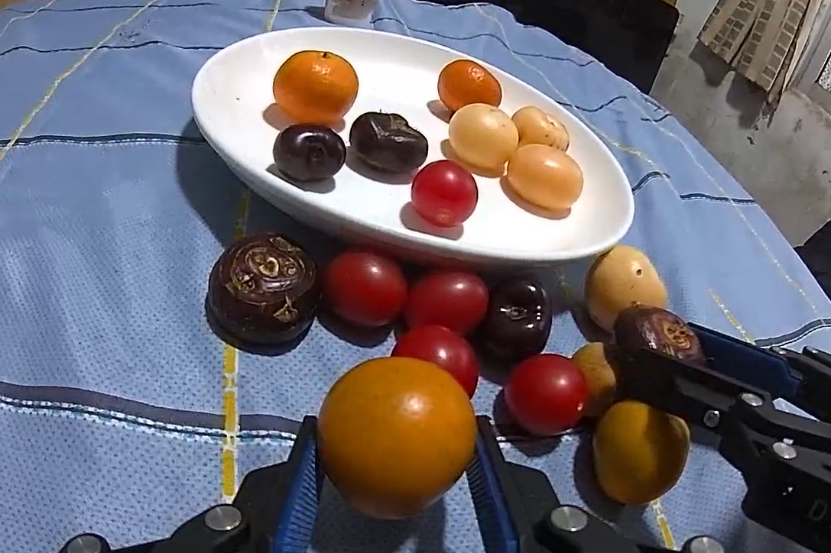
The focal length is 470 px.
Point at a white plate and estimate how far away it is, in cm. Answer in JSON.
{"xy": [398, 68], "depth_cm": 32.5}
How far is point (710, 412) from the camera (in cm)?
11.5
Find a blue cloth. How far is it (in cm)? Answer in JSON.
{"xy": [16, 375], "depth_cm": 12.3}
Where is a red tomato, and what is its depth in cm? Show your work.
Location: (432, 344)
Opposite edges: (405, 333), (478, 372)
Size in pixels = sqrt((478 - 405)^2 + (372 - 333)^2) = 83 px
Real size: about 2.7 cm
Distance from the camera = focal length * real size / size in pixels = 470 * 2.7 / 83 = 15.3 cm
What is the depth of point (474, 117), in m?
0.251
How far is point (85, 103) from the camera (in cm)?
23.7
